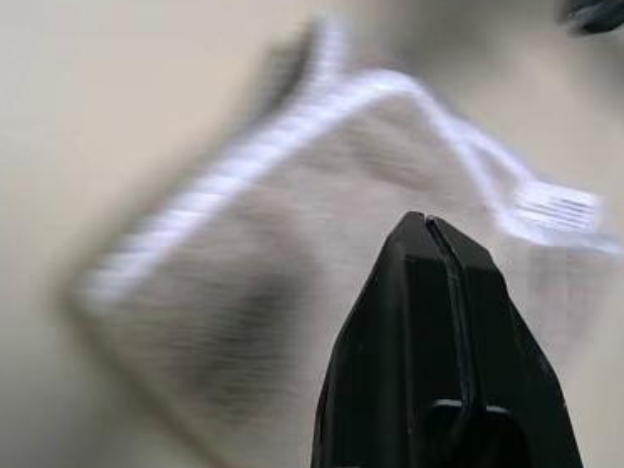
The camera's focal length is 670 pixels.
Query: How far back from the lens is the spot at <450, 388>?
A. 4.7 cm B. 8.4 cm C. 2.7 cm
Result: B
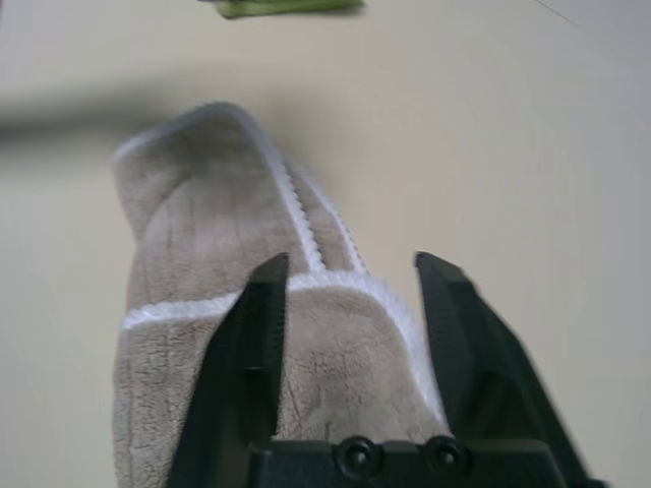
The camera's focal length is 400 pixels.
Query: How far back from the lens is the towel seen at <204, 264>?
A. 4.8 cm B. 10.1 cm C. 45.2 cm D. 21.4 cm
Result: D
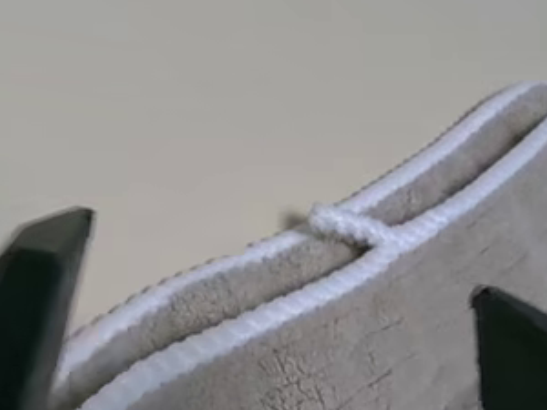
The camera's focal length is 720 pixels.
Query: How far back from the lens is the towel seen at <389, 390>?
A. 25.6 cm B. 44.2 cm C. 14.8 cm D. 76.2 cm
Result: A
